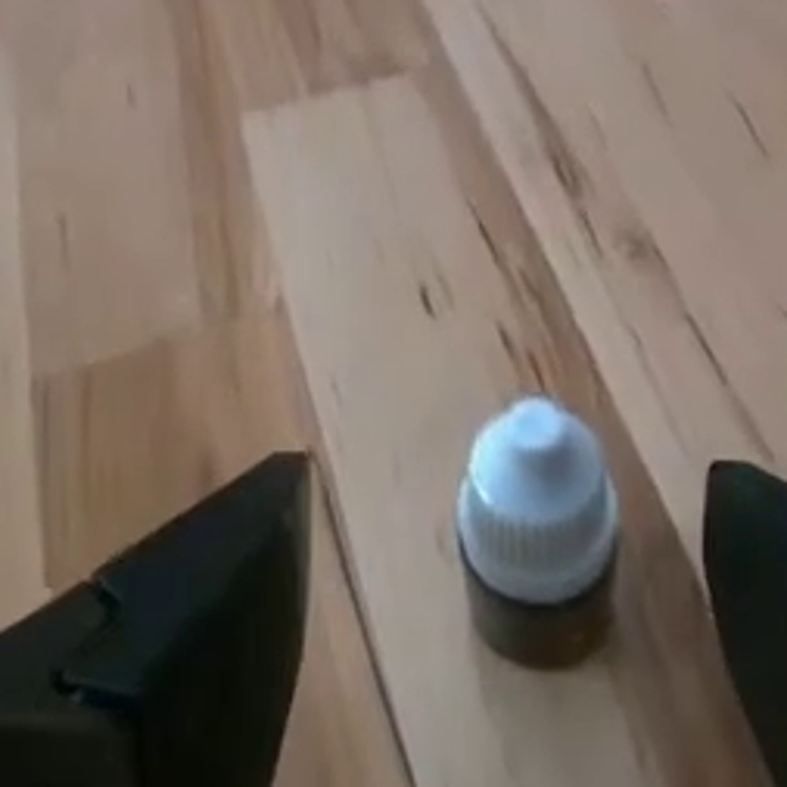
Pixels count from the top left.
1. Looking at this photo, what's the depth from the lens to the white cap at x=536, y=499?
4.0 inches.
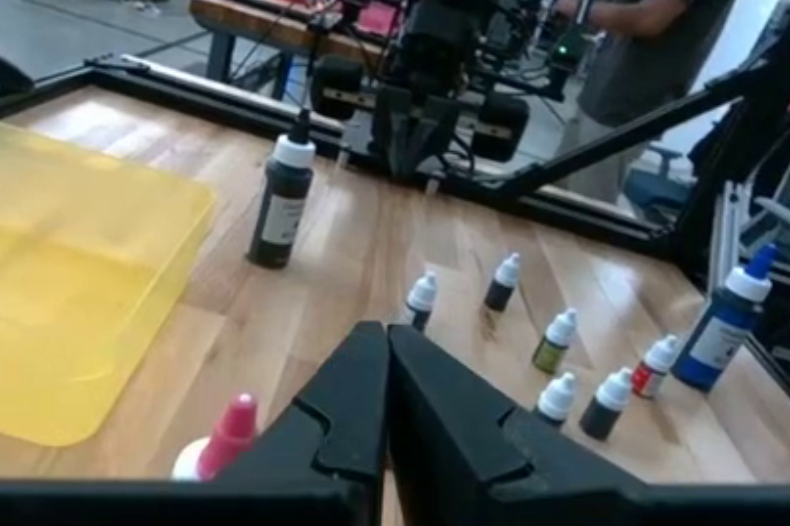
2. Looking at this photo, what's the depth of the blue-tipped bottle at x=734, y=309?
18.3 inches.
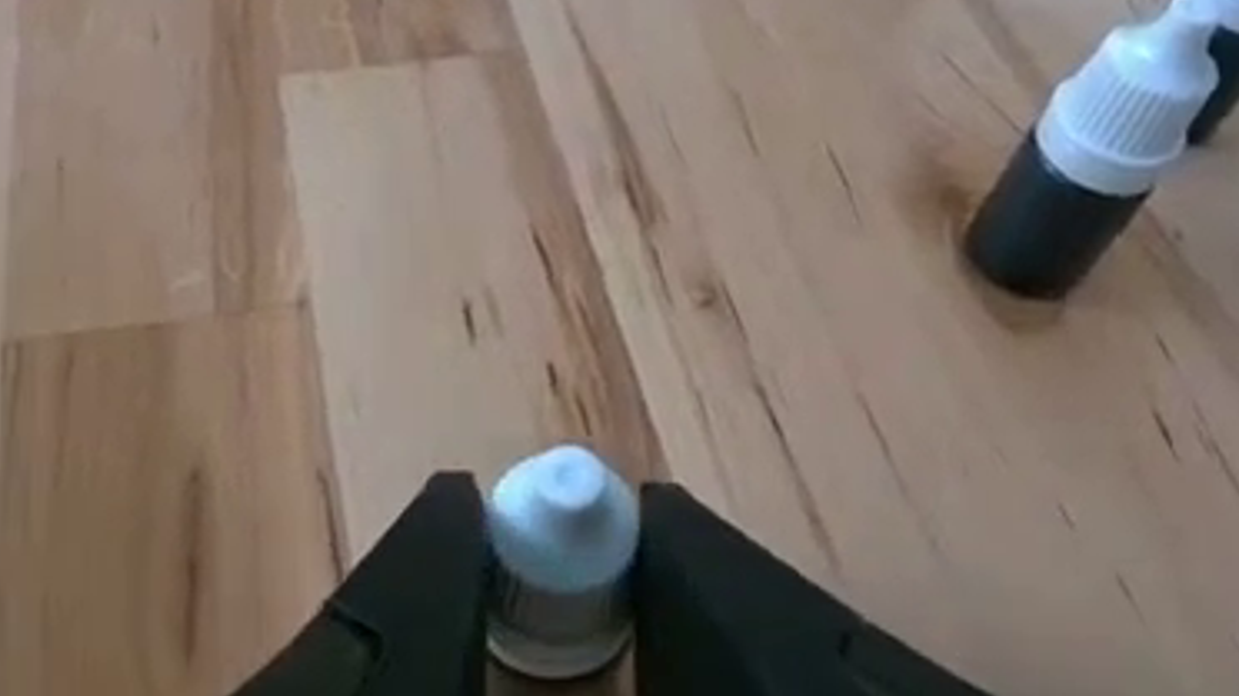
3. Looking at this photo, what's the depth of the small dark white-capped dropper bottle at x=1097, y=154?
5.7 inches.
